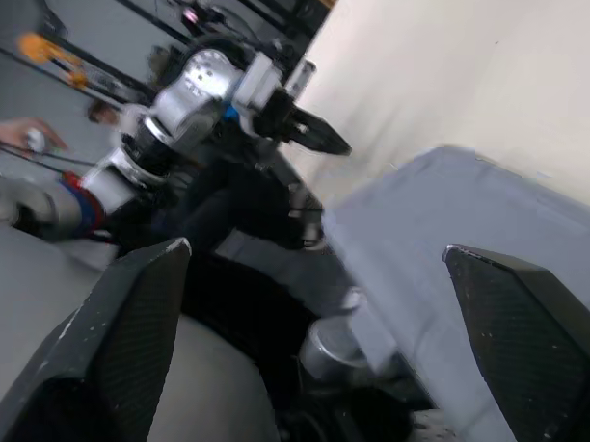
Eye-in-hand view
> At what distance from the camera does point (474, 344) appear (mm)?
88 millimetres
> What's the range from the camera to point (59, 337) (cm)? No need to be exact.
6 centimetres
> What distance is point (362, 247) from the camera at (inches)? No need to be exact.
9 inches
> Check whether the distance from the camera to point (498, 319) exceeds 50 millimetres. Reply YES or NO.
YES
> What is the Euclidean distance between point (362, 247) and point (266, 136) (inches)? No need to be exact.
7 inches
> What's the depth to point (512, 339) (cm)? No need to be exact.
7 centimetres
